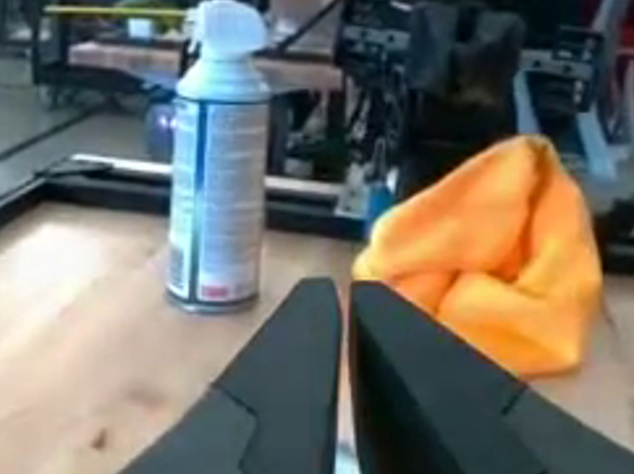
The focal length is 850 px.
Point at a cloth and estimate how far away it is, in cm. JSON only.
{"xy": [493, 255], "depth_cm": 59.6}
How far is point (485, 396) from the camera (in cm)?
7.3
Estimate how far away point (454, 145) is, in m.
0.74
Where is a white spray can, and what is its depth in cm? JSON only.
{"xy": [213, 153], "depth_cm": 59.3}
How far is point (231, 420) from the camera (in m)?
0.07
